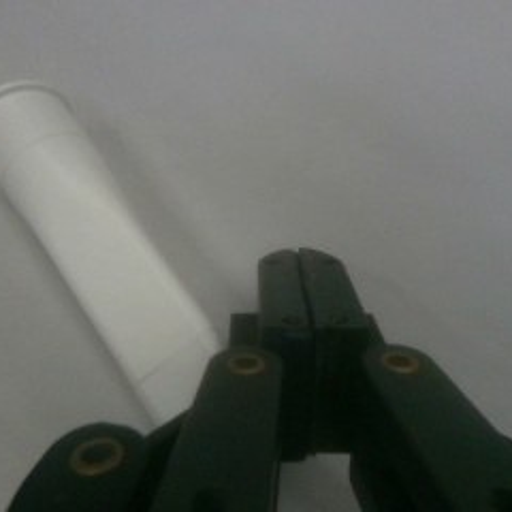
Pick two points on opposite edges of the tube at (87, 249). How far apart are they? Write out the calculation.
Physical size ~ 2.1 cm
Edges: (58, 269), (135, 218)
Size in the image = sqrt((135 - 58)**2 + (269 - 218)**2) = 92 px
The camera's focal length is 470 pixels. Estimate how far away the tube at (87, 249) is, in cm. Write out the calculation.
Distance = focal length * physical size / size in the image = 470 * 2.1 / 92 = 10.7 cm
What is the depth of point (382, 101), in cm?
14.0
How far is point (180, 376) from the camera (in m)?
0.08
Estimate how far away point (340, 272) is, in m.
0.09
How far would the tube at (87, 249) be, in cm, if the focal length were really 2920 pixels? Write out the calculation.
Distance = focal length * physical size / size in the image = 2920 * 2.1 / 92 = 66.7 cm
